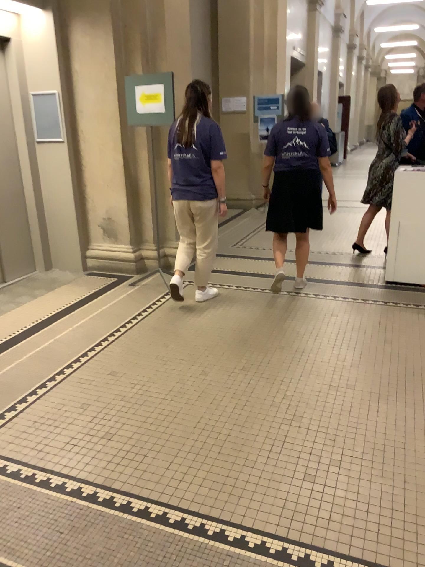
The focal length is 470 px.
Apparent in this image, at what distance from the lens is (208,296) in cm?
406

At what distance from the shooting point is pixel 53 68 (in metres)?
4.42

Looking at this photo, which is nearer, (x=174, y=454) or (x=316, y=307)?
(x=174, y=454)

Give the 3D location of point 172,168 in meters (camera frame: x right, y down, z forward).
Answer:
(-0.30, -0.83, 3.61)

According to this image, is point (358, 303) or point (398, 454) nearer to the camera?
point (398, 454)

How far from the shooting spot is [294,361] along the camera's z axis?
117 inches

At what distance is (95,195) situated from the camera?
4.75 metres

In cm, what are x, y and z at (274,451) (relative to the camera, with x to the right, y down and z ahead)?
(29, 79, 215)

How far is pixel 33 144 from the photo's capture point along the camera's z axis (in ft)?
15.1

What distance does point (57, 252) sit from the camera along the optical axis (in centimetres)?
497

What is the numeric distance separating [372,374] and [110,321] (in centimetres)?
194

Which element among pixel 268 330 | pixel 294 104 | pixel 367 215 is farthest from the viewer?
pixel 367 215

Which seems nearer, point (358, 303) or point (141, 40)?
point (358, 303)

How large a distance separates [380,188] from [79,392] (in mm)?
3595

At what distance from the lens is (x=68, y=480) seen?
79.4 inches

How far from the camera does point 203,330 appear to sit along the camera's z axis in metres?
3.46

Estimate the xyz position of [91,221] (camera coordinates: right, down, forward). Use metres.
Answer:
(-1.24, -0.57, 4.84)

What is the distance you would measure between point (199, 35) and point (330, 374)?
12.8 feet

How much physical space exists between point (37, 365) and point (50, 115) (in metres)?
2.67

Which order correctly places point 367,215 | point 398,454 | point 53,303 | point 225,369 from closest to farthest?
point 398,454, point 225,369, point 53,303, point 367,215

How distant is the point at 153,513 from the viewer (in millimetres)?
1833

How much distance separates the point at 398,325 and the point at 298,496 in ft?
6.39

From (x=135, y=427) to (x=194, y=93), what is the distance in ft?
7.88
